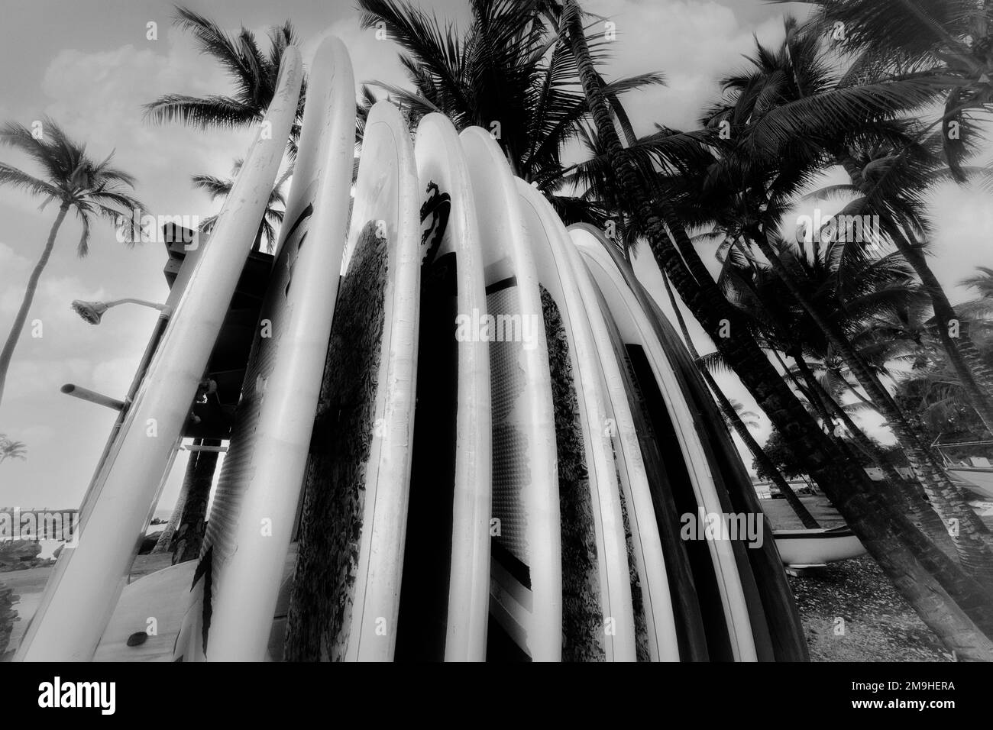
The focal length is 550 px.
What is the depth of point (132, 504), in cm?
158.1
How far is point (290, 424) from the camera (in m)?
1.82
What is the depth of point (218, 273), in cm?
200.2
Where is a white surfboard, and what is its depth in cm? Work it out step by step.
Pixel: (280, 385)
Endpoints: (221, 657), (340, 42)
Apparent span = sqrt((340 - 221)**2 + (657 - 42)**2) = 626 px
True span ~ 227.1 cm
Depth = focal length * true span / apparent span = 550 * 227.1 / 626 = 199.5 cm
